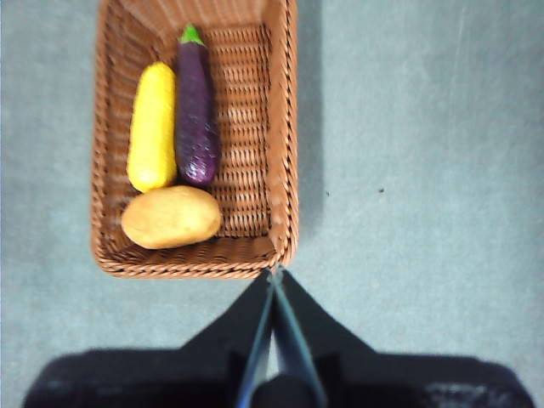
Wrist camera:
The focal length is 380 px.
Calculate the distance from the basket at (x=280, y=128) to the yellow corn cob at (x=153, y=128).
12.4 centimetres

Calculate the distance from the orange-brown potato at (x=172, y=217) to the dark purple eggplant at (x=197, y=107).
11.1 centimetres

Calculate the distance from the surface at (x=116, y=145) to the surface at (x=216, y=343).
33.7 centimetres

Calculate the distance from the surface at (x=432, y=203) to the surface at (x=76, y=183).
37.8 centimetres

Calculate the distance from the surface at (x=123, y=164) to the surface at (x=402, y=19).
31.4 centimetres

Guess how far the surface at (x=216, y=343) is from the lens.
8.0 centimetres

